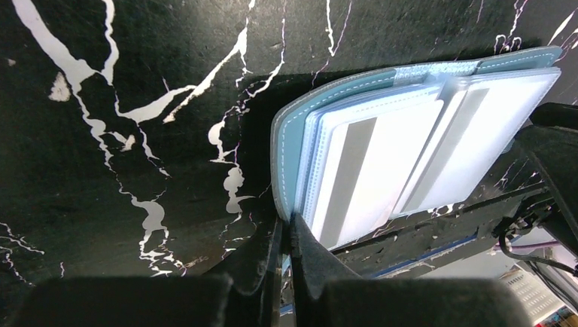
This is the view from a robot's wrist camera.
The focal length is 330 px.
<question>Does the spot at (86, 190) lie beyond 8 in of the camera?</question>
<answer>no</answer>
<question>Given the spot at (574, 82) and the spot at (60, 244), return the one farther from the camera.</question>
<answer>the spot at (574, 82)</answer>
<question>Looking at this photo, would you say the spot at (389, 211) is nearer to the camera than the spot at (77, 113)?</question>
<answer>no</answer>
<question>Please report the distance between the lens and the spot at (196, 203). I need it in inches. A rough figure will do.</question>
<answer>5 in</answer>
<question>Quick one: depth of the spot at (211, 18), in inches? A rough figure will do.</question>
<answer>3 in</answer>
